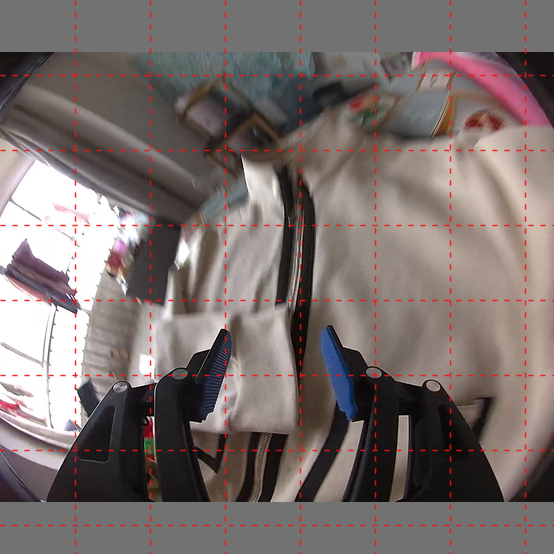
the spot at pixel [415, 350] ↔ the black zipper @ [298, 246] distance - 0.151 m.
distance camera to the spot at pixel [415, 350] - 0.106 m.
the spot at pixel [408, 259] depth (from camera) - 0.138 m.
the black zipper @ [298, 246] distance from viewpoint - 0.219 m.
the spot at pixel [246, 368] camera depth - 0.190 m.
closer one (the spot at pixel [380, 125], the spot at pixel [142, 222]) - The spot at pixel [380, 125].
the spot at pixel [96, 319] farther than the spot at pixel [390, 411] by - 1.655 m.
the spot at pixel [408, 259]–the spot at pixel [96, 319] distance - 2.642 m.
